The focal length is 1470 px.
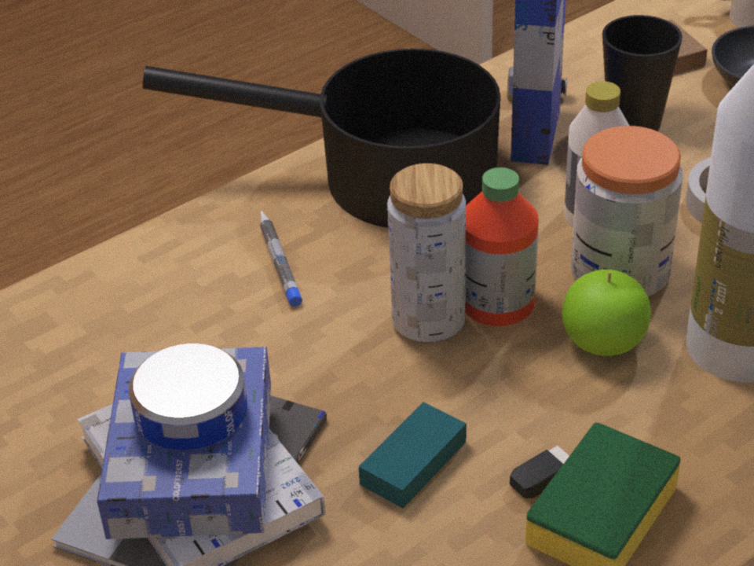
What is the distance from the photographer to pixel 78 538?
109.4cm

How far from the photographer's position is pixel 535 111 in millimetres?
1411

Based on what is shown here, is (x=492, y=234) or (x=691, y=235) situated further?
(x=691, y=235)

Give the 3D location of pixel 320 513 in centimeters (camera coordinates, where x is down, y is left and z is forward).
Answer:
(17.3, 4.2, 110.3)

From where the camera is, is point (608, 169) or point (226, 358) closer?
point (226, 358)

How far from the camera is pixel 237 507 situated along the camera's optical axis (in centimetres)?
104.5

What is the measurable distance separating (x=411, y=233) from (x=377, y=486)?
20.5 centimetres

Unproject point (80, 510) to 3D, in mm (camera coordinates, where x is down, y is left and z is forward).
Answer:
(173, 225, 1115)

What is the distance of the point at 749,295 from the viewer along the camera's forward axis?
1149mm

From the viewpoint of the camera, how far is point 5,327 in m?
1.293

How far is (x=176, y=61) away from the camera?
3372 millimetres

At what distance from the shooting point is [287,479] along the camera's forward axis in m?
1.103

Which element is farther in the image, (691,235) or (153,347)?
(691,235)

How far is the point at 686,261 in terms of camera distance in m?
1.329

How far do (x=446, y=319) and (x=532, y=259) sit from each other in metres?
0.089

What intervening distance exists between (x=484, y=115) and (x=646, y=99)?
16.1 centimetres

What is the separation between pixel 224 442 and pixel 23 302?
1.093 ft
